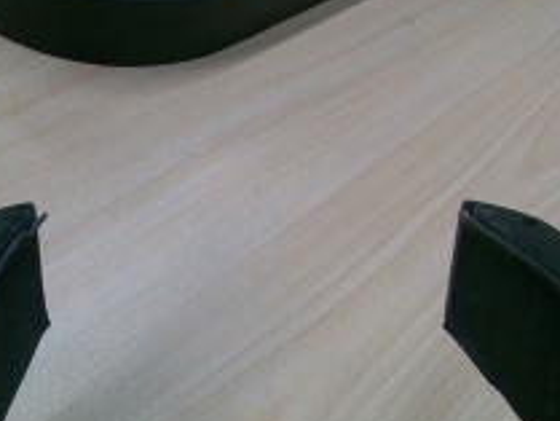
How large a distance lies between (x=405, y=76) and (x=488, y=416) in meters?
0.130

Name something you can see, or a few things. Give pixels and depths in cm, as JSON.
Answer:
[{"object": "tray wall", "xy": [159, 17], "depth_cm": 18.5}]

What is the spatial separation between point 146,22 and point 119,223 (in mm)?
68

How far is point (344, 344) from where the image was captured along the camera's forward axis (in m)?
0.170

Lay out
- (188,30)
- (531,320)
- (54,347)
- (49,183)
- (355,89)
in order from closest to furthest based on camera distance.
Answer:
(531,320)
(54,347)
(49,183)
(188,30)
(355,89)

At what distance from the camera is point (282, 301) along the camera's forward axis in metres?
0.172

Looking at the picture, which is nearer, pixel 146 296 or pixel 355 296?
pixel 146 296

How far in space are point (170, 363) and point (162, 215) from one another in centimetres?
4.5

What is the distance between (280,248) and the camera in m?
0.181

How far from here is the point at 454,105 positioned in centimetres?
24.0

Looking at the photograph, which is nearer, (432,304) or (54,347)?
(54,347)

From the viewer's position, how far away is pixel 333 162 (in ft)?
0.675

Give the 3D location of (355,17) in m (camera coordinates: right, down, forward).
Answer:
(0.031, -0.082, 0.252)

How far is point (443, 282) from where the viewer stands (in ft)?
0.631

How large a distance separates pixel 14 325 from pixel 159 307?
7.8cm

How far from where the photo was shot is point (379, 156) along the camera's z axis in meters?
0.213

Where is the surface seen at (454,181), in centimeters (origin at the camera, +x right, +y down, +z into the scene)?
(6.0, -1.1, 21.8)

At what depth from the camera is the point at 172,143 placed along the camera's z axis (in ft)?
0.620
